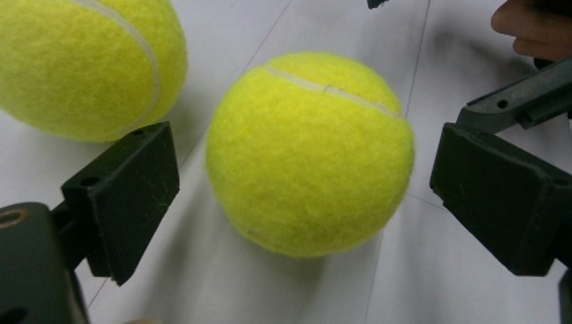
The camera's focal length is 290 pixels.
- For my lab report, what is the width of the tennis ball at pixel 310,138?
Options: 1.2 in | 2.2 in
- 2.2 in
- Depth reading at the tennis ball at pixel 310,138?
Options: 4.8 in | 2.7 in | 1.6 in
- 2.7 in
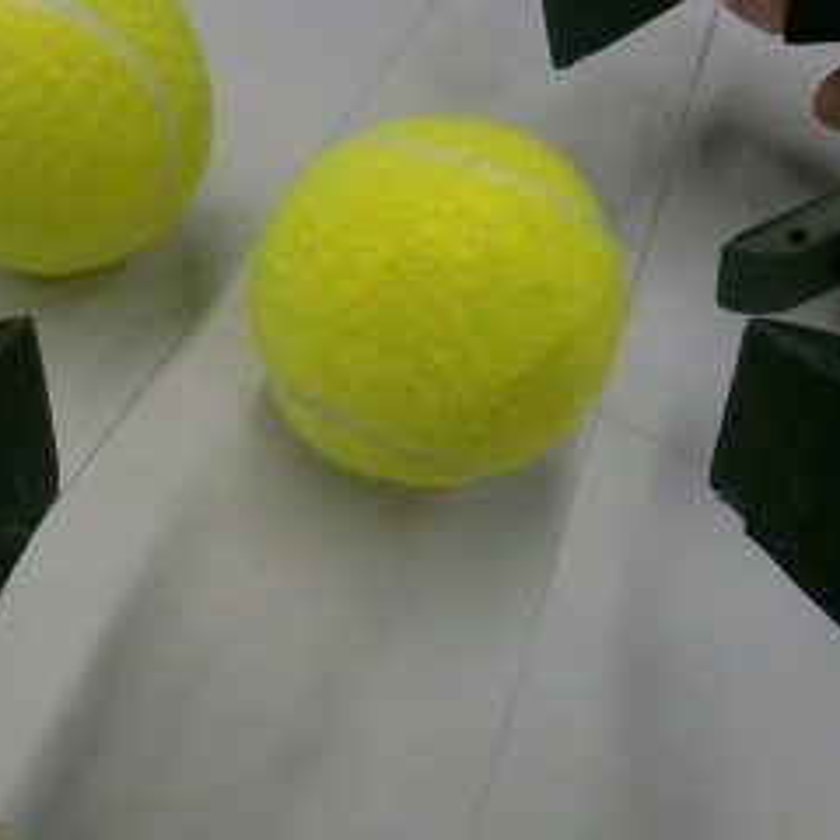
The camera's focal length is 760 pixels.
- Depth reading at the tennis ball at pixel 435,274?
Options: 4.3 in | 2.8 in | 1.8 in
- 4.3 in
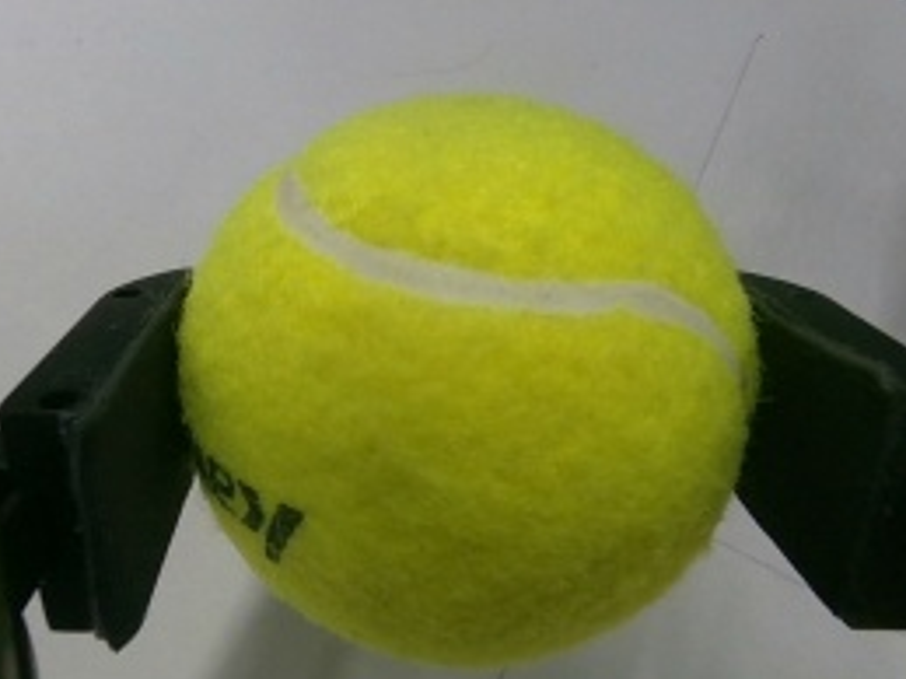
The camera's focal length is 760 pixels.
- Depth reading at the tennis ball?
Options: 1.5 in | 2.8 in
- 2.8 in
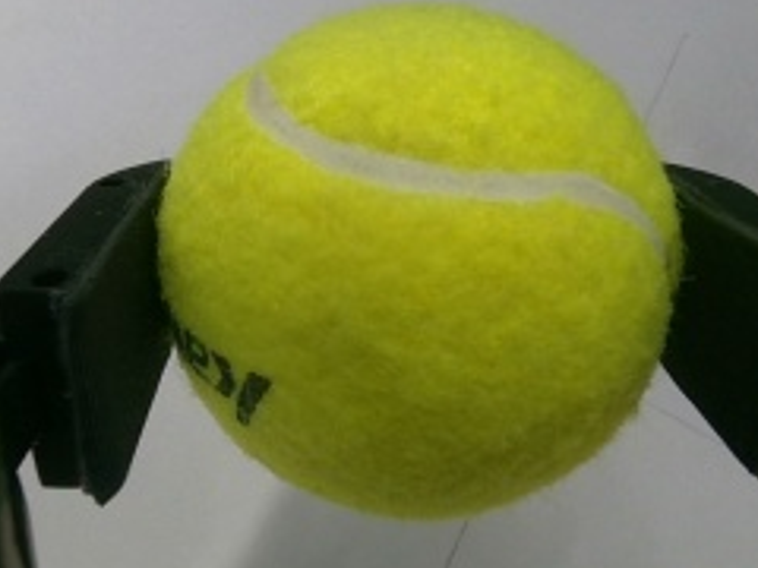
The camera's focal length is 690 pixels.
- Depth reading at the tennis ball?
Options: 2.9 in | 0.3 in | 1.3 in | 0.6 in
- 2.9 in
